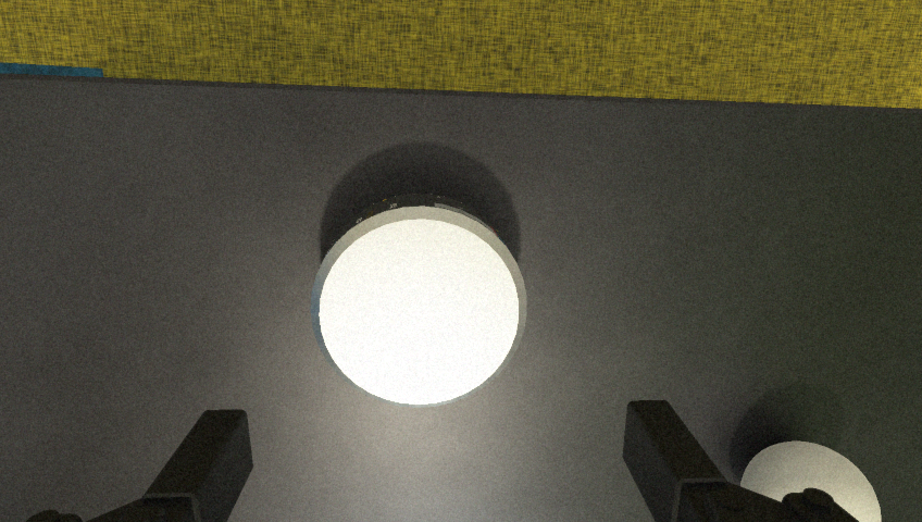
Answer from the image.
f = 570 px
Measured sideways from the fingers, the position of the can @ (419, 301) is 7 millimeters left.
Projected onto the approach axis, the distance from the fingertips to the ball @ (811, 471) comes to 95 millimeters.
Distance from the claw tips to the surface at (505, 286) is estimated at 96 millimeters.
Before approaching the ball @ (811, 471), the arm must first move 165 millimeters right and 86 millimeters down.
The separation between the fingertips and the surface at (423, 448) measures 157 millimeters.
Only counting the approach direction, the can @ (419, 301) is forward of the fingertip plane by 91 millimeters.
The camera is separated from the surface at (52, 409) by 258 millimeters.
